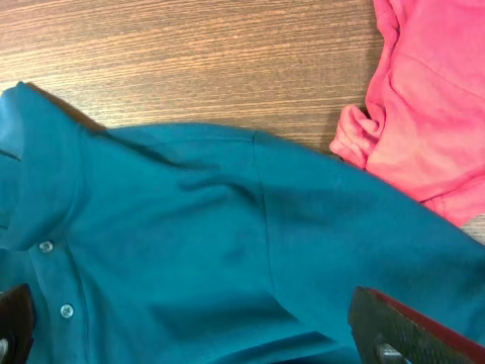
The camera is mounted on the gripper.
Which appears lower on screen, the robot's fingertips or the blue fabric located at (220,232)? the robot's fingertips
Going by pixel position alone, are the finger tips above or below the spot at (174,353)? above
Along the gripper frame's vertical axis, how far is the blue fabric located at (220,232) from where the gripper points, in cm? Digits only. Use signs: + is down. 7.0
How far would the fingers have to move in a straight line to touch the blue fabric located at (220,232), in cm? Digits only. 16.0
